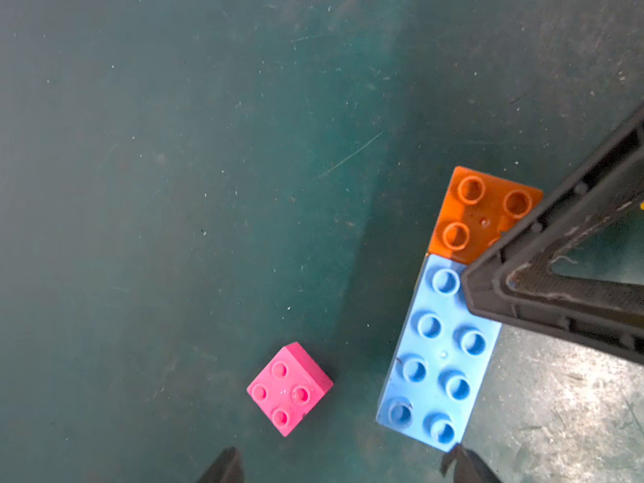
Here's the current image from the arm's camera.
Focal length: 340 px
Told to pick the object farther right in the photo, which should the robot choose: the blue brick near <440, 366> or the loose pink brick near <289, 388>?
the blue brick
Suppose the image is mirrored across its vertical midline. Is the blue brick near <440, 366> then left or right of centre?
left
